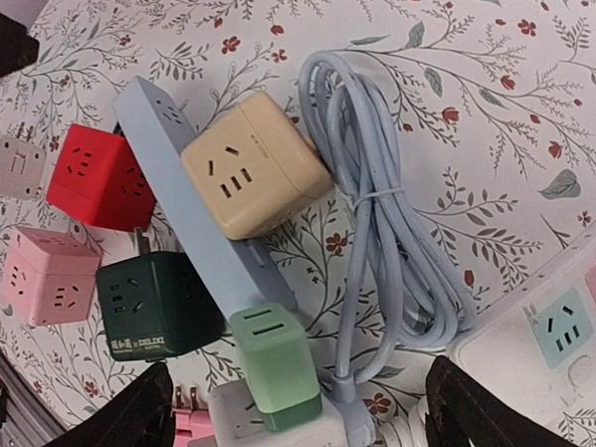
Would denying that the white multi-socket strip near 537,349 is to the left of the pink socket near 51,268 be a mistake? No.
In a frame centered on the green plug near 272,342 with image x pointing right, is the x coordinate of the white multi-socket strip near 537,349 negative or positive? Positive.
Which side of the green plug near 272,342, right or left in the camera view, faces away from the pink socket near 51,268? Right.
